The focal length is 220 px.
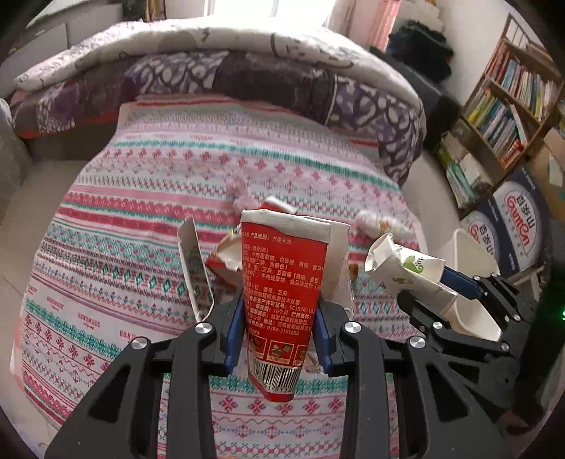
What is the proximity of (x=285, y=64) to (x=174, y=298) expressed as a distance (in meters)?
0.506

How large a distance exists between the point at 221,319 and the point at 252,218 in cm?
4.4

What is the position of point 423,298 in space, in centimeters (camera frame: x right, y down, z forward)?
(11.8, 5.2, 14.2)

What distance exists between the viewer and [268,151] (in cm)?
32.5

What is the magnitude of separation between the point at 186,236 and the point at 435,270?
223 millimetres

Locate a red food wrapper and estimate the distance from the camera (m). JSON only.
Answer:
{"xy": [283, 290], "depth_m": 0.086}

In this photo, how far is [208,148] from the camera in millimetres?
311

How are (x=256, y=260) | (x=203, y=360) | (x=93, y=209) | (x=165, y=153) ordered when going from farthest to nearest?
(x=165, y=153) > (x=93, y=209) > (x=256, y=260) > (x=203, y=360)

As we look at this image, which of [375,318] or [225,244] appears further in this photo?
[375,318]

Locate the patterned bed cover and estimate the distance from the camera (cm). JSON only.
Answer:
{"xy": [141, 219], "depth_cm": 24.4}

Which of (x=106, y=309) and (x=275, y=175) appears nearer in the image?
(x=106, y=309)

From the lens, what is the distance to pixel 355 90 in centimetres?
39.7

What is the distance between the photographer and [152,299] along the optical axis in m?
0.202

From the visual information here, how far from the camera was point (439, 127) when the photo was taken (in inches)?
34.36

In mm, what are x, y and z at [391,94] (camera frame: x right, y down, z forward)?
(294, -362, 421)

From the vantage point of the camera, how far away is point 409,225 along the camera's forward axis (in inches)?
12.71

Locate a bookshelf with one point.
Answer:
[509,106]

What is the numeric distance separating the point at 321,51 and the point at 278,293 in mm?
573

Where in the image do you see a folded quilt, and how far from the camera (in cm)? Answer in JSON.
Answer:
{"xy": [247, 78], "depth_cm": 38.1}

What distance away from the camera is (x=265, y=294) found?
0.286 ft

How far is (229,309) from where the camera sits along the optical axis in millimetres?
91
